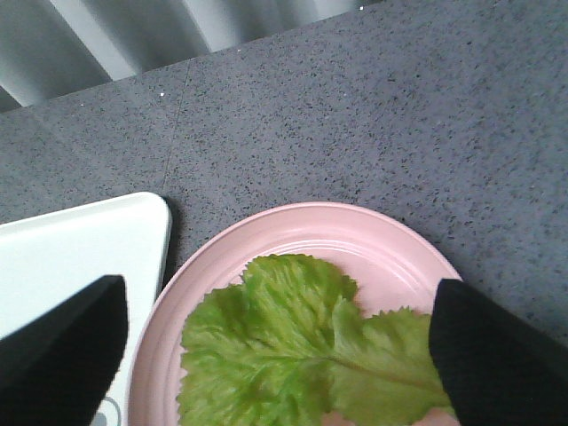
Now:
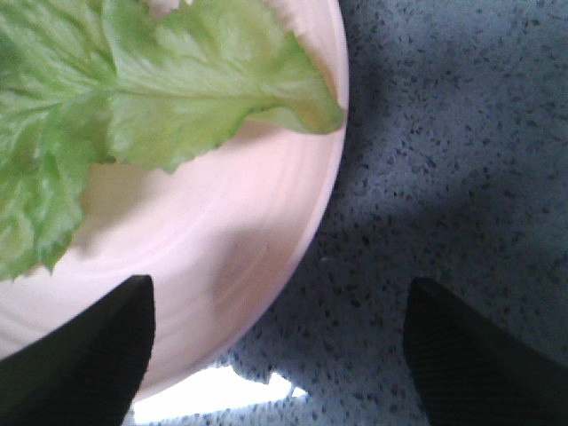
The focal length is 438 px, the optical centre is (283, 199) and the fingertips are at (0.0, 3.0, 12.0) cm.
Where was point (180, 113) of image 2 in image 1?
[382, 391]
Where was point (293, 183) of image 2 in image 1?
out of view
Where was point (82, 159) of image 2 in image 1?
[317, 408]
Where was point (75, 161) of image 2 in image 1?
[313, 408]
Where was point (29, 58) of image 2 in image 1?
[275, 322]
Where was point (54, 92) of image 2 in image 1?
[287, 349]
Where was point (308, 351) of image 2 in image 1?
out of view
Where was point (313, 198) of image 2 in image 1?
out of view
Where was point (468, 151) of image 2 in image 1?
out of view
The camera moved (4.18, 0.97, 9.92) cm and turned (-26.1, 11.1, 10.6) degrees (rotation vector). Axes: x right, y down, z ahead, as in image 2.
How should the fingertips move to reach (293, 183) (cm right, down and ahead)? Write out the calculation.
In image 1: out of view, so can't triangulate
Estimated depth ~ 14.7 cm
Right of the camera = (x - centre x) * depth / focal length = (293 - 283) * 14.7 / 438 = 0.3 cm
Down from the camera = (y - centre y) * depth / focal length = (183 - 199) * 14.7 / 438 = -0.5 cm
Offset = (right, down, depth) - fingertips = (0.3, -0.5, 14.7) - (0.0, 3.0, 12.0) = (0.3, -3.5, 2.7) cm
Would the fingertips close on that exact spot? no
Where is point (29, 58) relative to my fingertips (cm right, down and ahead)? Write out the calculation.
In image 1: (275, 322)
Lens distortion: small
With the camera's turn undone = (275, 322) rotated by (26.1, -11.1, -10.6) degrees = (193, 127)
Parallax in x = 193 - 29 = 164 px
Pixels from centre = 193 - 283 = -90 px
Depth = (focal length * move right - pixels from centre * move ahead) / parallax = (438 * 4.18 - (-90) * 9.92) / 164 = (1830.84 - (-892.8)) / 164 = 2723.64 / 164 = 16.6 cm
Right of the camera = (x - centre x) * depth / focal length = (29 - 283) * 16.6 / 438 = -9.6 cm
Down from the camera = (y - centre y) * depth / focal length = (58 - 199) * 16.6 / 438 = -5.3 cm
Offset = (right, down, depth) - fingertips = (-9.6, -5.3, 16.6) - (0.0, 3.0, 12.0) = (-9.6, -8.3, 4.6) cm
Would the fingertips close on that exact spot? no
